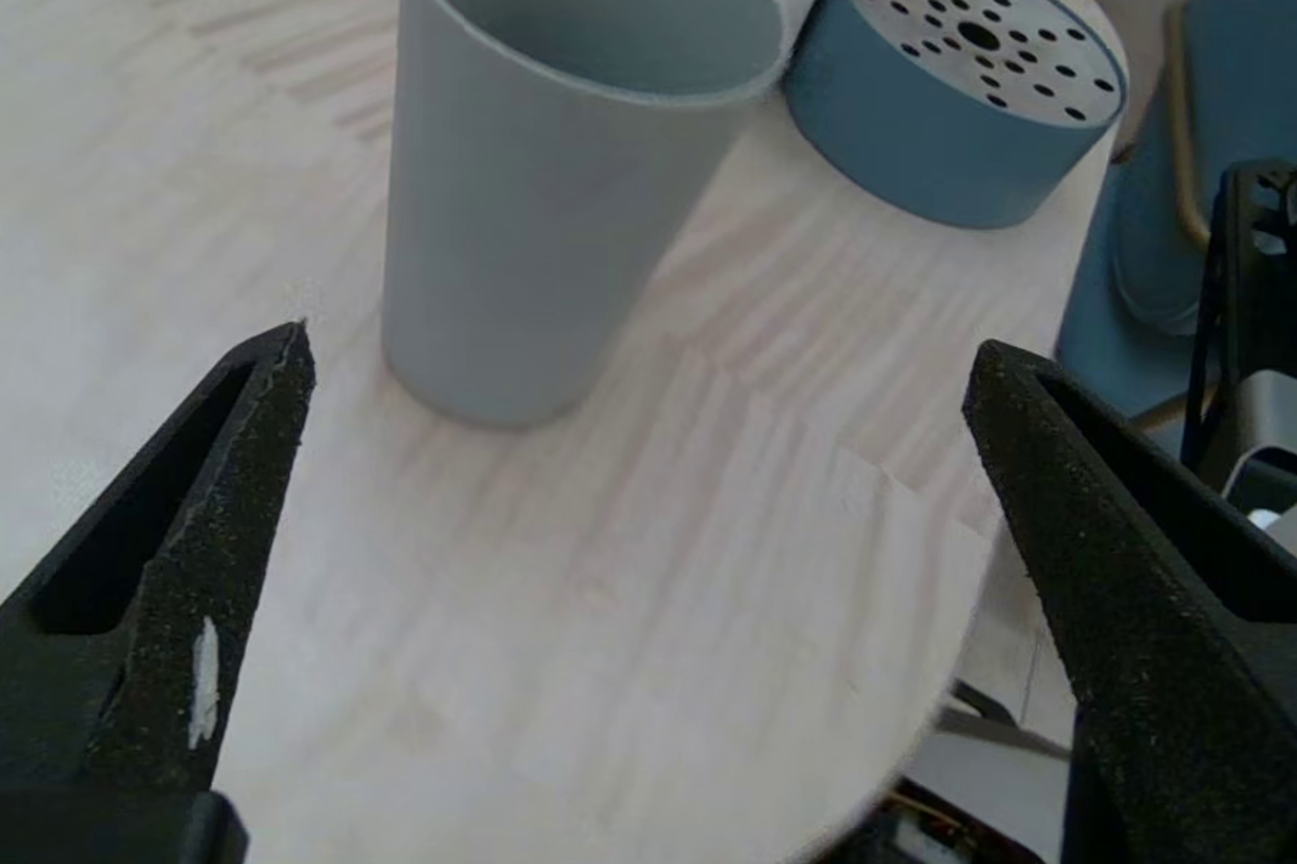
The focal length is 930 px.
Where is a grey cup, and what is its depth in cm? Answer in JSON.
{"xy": [591, 27], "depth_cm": 23.3}
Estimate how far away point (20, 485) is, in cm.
21.7
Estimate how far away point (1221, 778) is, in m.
0.079
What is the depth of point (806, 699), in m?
0.236
